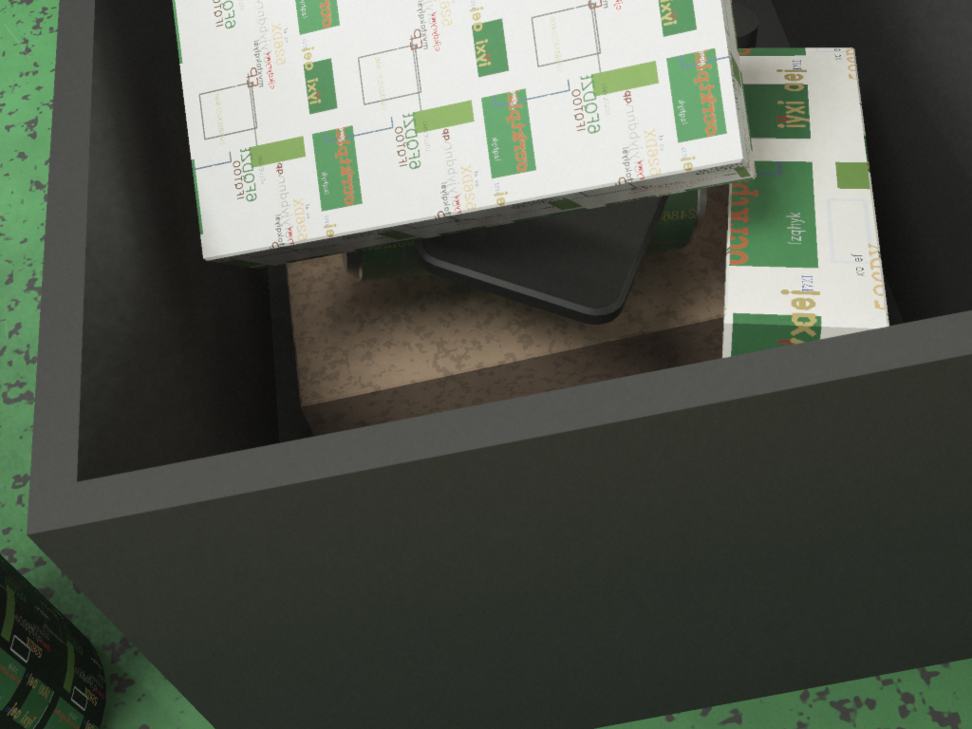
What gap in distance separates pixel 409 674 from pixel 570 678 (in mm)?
58

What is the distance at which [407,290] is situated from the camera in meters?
0.51

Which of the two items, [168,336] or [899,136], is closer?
[168,336]

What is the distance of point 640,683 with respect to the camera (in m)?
0.44

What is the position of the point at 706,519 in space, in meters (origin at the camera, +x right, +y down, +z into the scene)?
(0.059, 0.042, 0.340)

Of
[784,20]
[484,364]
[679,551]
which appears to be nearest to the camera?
[679,551]

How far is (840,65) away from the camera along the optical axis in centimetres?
48.8

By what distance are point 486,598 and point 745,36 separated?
28.8 centimetres

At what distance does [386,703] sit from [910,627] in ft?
0.59

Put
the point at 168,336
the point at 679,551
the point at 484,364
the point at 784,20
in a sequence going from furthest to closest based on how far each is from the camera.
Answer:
the point at 784,20 > the point at 484,364 > the point at 168,336 > the point at 679,551

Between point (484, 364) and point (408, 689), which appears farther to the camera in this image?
point (484, 364)

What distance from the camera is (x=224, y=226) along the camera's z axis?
40.6cm

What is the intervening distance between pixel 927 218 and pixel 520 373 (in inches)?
6.72

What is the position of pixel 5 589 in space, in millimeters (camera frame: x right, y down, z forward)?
(-161, 76, 426)

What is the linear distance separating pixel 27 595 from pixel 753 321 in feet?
0.88

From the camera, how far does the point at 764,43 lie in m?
0.65

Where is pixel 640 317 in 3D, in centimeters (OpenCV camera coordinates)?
(5.9, -1.8, 48.8)

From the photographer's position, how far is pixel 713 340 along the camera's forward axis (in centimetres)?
49.6

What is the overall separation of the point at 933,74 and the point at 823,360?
216 mm

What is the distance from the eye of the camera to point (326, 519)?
0.31 metres

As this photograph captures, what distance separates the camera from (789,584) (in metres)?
0.39

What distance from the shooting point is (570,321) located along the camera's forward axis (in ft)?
1.61

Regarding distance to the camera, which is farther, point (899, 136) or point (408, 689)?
point (899, 136)
